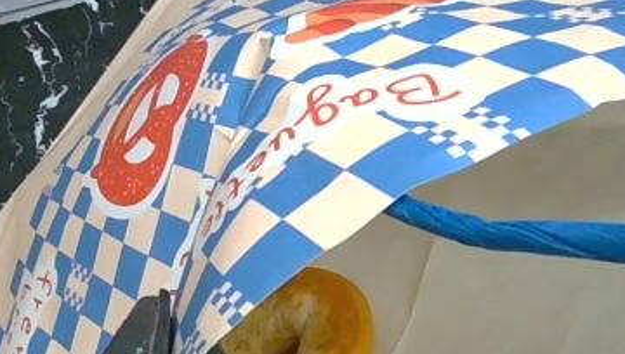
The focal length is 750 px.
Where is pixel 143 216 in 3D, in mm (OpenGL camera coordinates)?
(-35, -8, -153)

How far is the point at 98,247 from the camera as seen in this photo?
0.161m

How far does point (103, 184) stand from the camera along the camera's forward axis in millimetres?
168

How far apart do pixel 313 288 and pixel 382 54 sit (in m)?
0.220

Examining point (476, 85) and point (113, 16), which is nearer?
point (476, 85)

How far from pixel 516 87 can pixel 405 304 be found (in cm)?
23.8

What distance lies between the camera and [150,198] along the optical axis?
0.153m

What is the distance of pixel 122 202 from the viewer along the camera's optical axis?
0.160 m

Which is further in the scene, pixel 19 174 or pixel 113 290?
pixel 19 174

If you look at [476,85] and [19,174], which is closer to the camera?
[476,85]

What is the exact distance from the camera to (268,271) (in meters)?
0.109

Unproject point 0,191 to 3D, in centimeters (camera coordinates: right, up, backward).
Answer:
(-19.5, -0.9, -44.7)

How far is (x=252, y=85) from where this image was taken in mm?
146

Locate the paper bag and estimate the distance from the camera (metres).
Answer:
[500, 78], 0.123 metres

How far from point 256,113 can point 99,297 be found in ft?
0.177

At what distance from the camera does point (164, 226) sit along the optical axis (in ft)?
0.483

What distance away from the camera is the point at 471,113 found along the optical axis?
0.117 meters

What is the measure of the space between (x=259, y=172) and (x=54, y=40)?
1.404 ft
